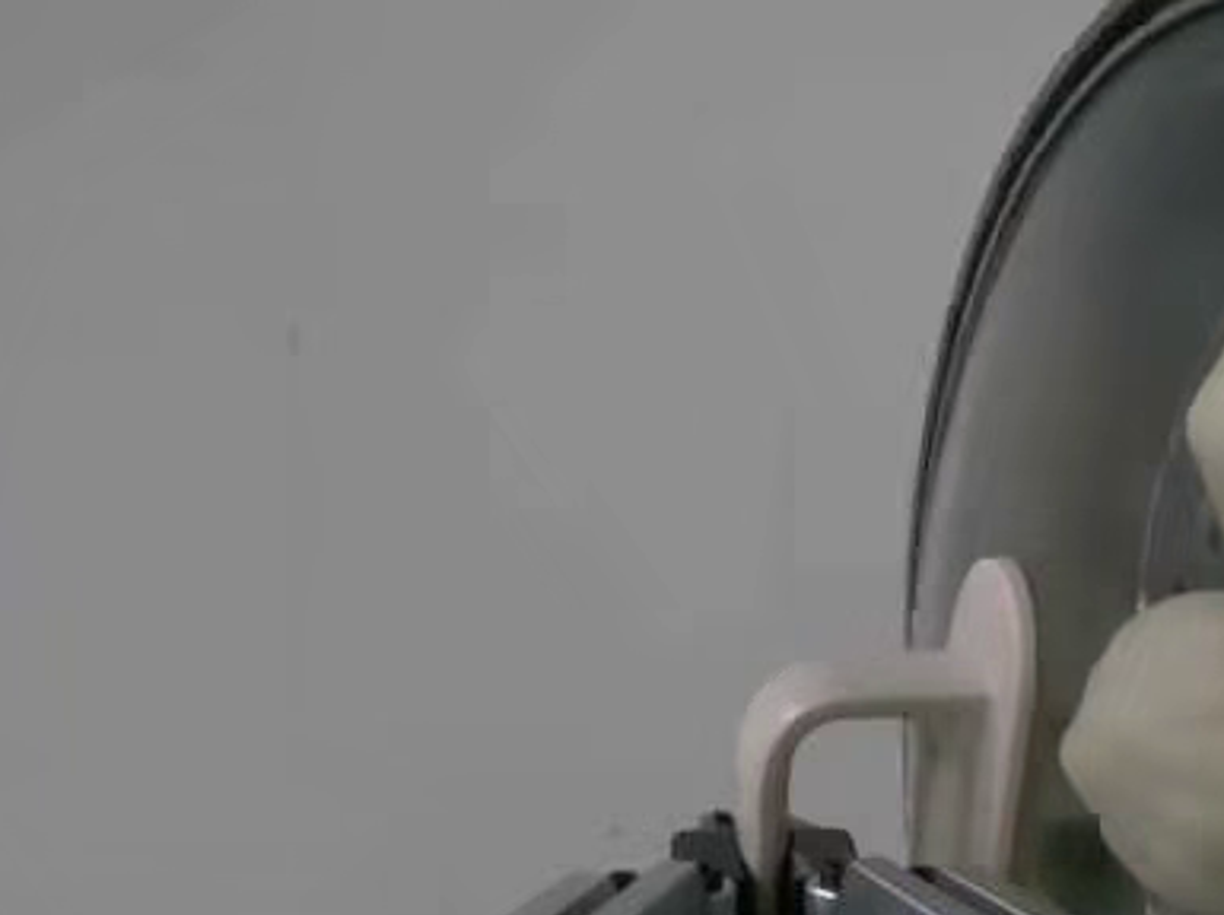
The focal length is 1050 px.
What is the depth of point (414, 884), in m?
0.494
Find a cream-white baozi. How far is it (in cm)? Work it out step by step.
Location: (1206, 745)
Opposite edges: (1208, 592), (1208, 913)
Size in pixels = 913 − 592 = 321 px
Actual size ≈ 7.5 cm
Depth = focal length × actual size / size in pixels = 1050 × 7.5 / 321 = 24.5 cm
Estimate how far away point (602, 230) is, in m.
0.456
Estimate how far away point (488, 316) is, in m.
0.460
